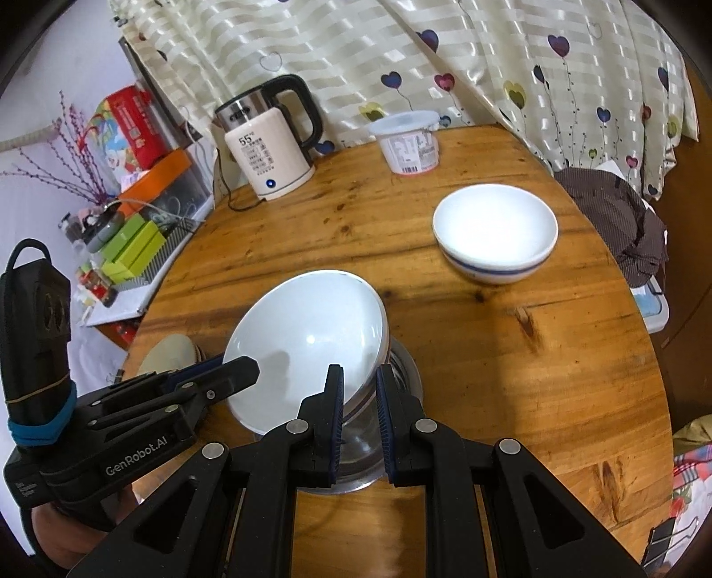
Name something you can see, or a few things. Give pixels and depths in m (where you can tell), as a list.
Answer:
- blue-banded bowl (496,234): 0.231 m
- steel bowl (401,369)
- white bowl (307,338): 0.192 m

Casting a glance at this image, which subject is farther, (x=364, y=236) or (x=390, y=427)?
(x=364, y=236)

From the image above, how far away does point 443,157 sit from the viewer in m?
0.420

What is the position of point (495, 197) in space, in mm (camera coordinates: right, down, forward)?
(135, -101, 225)

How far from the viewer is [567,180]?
48.7 centimetres

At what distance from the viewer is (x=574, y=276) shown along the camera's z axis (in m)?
0.202

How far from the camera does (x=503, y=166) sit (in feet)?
1.144

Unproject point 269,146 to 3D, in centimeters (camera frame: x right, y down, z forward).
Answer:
(-16.5, -29.8, 44.6)

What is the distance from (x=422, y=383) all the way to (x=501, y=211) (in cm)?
17.5

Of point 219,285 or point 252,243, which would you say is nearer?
point 219,285

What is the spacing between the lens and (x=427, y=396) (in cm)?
19.5

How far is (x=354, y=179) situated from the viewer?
459 millimetres

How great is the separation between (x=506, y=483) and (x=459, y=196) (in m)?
0.243

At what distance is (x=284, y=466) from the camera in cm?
5.9

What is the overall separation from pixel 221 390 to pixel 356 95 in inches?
26.01

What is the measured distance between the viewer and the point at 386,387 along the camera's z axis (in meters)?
0.099

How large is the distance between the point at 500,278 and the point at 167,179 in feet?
2.767

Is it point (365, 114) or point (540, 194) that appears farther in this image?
point (365, 114)
